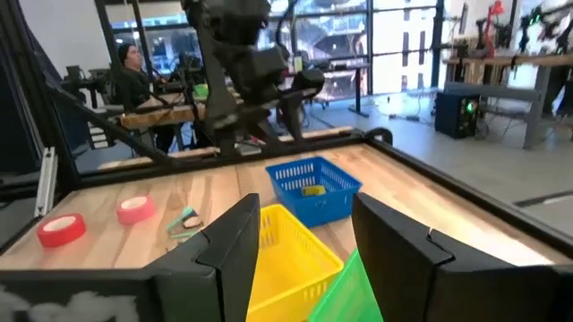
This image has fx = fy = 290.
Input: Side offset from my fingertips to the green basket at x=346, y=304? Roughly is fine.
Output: right 45mm
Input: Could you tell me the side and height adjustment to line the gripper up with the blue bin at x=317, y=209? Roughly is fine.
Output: right 35mm, down 160mm
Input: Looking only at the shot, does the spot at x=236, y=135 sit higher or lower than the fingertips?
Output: higher
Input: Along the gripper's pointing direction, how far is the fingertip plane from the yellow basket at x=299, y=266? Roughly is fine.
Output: 191mm
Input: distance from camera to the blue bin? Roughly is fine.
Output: 421mm
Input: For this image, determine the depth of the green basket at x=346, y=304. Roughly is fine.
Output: 264mm
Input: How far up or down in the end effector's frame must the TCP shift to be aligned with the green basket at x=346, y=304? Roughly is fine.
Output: down 161mm
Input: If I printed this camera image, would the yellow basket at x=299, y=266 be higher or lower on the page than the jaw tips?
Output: lower
